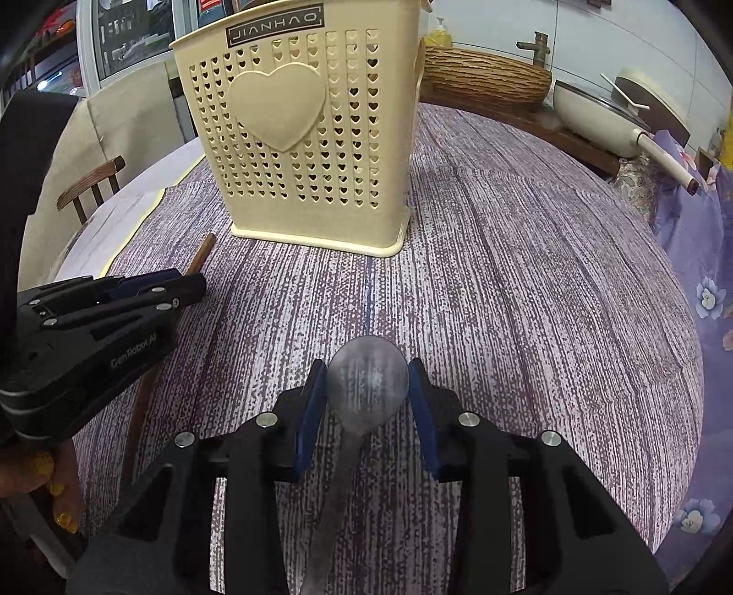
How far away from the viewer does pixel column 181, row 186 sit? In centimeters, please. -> ~25.7 cm
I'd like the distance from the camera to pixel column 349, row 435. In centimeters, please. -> ~11.0 cm
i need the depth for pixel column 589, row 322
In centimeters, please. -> ~14.1 cm
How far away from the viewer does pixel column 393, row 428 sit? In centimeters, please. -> ~11.2 cm
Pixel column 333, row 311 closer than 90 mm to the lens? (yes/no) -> No
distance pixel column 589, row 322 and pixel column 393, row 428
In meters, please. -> ~0.142 m
